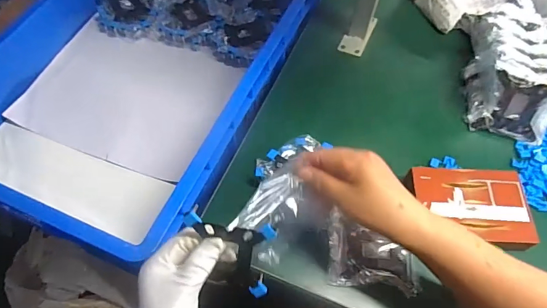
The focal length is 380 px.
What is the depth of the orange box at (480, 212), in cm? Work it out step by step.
Endpoints: (406, 187), (524, 192)
Actual size: about 15.2 cm
Size in pixels = sqrt((524 - 406)^2 + (192 - 187)^2) = 118 px
Depth = focal length * actual size / size in pixels = 380 * 15.2 / 118 = 48.9 cm
